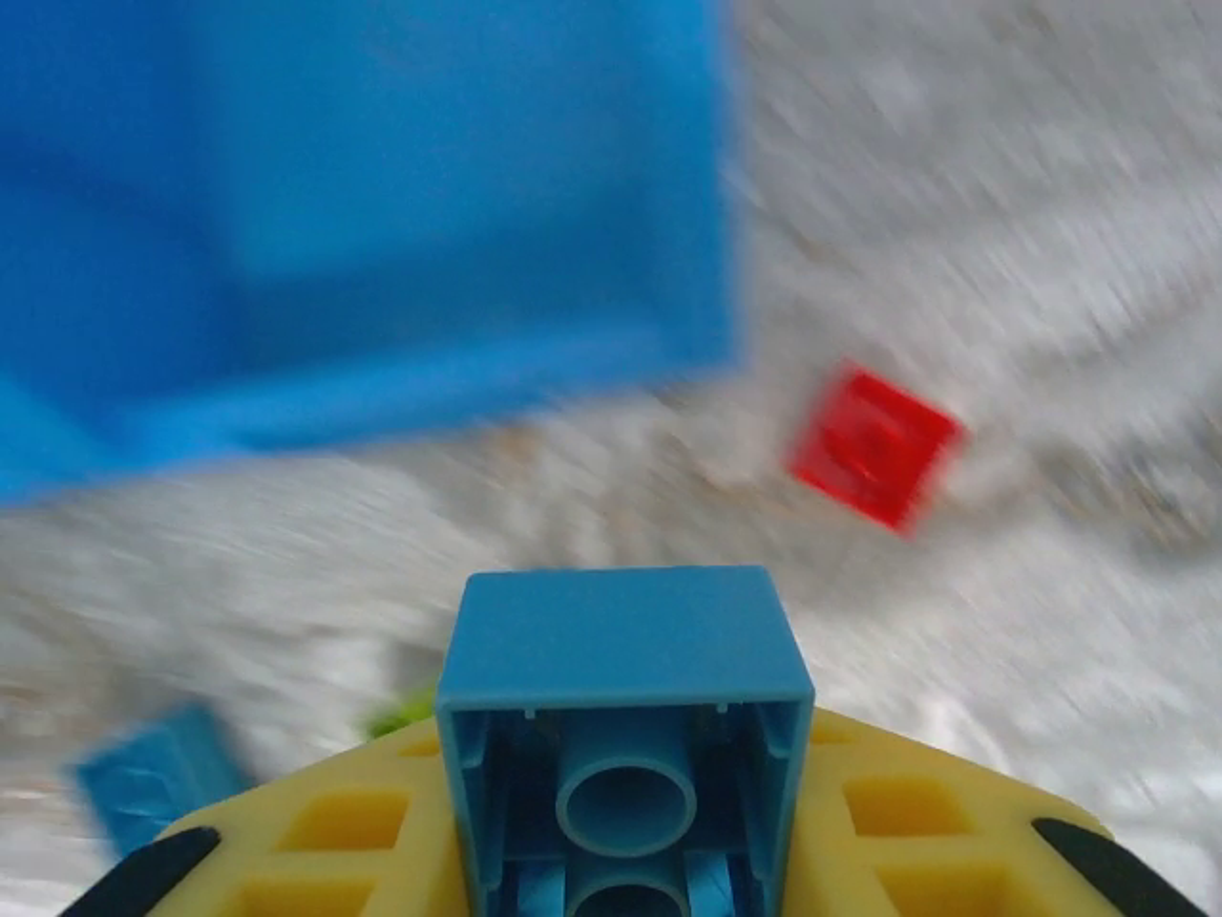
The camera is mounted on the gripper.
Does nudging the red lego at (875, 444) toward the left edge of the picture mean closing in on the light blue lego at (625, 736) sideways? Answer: yes
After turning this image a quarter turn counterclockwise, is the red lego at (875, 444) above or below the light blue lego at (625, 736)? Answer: above
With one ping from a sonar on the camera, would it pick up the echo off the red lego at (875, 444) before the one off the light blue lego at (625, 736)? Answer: no
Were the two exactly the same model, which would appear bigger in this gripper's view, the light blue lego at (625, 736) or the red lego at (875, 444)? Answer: the light blue lego
